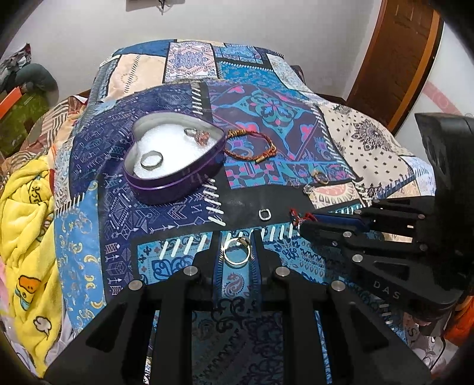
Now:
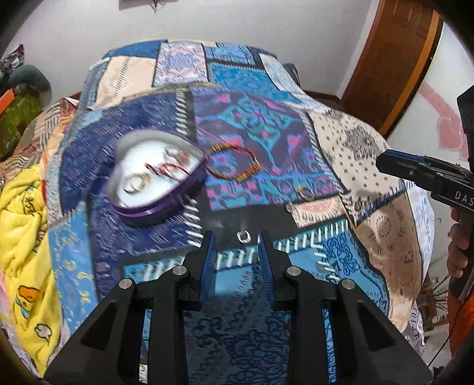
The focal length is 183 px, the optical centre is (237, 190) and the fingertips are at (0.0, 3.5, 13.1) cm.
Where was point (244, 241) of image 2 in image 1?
[266, 218]
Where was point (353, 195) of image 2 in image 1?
[365, 182]
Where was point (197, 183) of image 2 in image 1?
[215, 164]
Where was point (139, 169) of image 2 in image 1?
[157, 147]
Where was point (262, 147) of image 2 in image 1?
[276, 134]
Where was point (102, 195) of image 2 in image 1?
[116, 175]
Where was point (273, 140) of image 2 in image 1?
[287, 129]
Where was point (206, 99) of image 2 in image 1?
[220, 89]
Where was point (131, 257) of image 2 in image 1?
[145, 235]
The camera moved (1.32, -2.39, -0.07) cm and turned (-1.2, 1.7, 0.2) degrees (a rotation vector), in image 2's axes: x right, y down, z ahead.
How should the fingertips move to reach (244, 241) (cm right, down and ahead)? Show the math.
Same point in image 1: (266, 218)
Lens distortion: small
Without the rotation = (266, 218) rotated by (1.2, -1.7, -0.2) degrees = (260, 214)
Shift in y = 214 - 241 = -27 px
Pixels from centre = 214 - 190 = 24 px
Depth = (focal length * move down - pixels from centre * move ahead) / shift = (183 * (-2.39) - 24 * (-0.07)) / (-27) = (-437.37 - (-1.68)) / (-27) = -435.69 / (-27) = 16.1 cm
Right of the camera = (x - centre x) * depth / focal length = (244 - 237) * 16.1 / 183 = 0.6 cm
Down from the camera = (y - centre y) * depth / focal length = (241 - 190) * 16.1 / 183 = 4.5 cm
Offset = (right, down, depth) - fingertips = (0.6, 4.5, 16.1) - (0.0, 3.5, 13.1) = (0.6, 1.0, 3.0) cm
Between the fingers? no
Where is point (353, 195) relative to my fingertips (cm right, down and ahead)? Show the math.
Same point in image 1: (365, 182)
Lens distortion: too large to triangulate
Estimated depth: about 22.3 cm
Right of the camera: about 16.5 cm
Down from the camera: about 0.7 cm
Offset = (right, down, depth) - fingertips = (16.5, 0.7, 22.3) - (0.0, 3.5, 13.1) = (16.5, -2.8, 9.2) cm
Between the fingers? no
